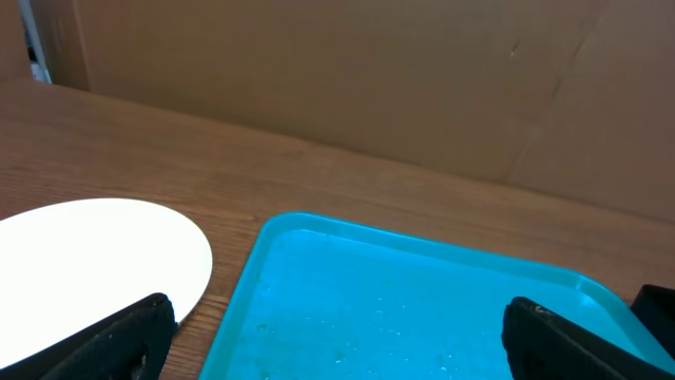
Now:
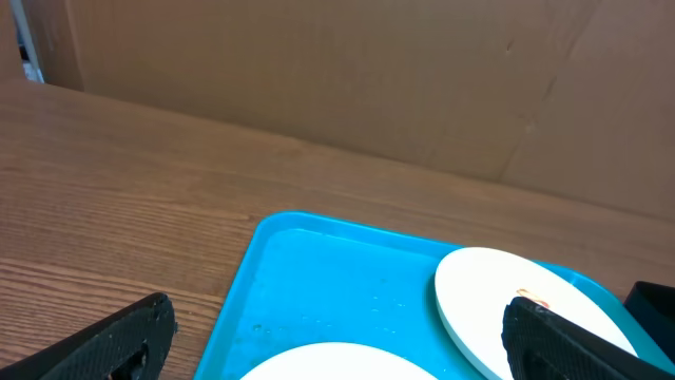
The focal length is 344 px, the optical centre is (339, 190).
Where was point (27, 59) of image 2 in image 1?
[35, 60]
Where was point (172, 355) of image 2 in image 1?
[178, 354]
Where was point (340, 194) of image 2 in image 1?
[344, 195]
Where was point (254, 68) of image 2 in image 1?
[259, 69]
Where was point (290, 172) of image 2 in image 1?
[295, 173]
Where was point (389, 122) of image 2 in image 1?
[394, 124]
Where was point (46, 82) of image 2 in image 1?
[53, 83]
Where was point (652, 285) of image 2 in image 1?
[659, 288]
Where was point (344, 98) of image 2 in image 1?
[348, 99]
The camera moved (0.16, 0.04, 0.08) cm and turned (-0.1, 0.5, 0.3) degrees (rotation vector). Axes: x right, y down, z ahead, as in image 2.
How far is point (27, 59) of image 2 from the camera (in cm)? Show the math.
Match in image 1: (35, 60)
Lens distortion: small
Corrected for the turn = (35, 60) rotated by (0.1, -0.5, -0.3) degrees = (29, 60)
Shift in x = 29 - 27 = 2 px, too small to triangulate
Estimated depth: about 58.1 cm
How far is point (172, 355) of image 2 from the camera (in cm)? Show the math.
Match in image 1: (178, 354)
Lens distortion: small
Corrected for the turn = (178, 354) rotated by (0.1, -0.5, -0.3) degrees = (175, 355)
Shift in x = 175 - 172 = 3 px, too small to triangulate
Estimated depth: about 23.9 cm
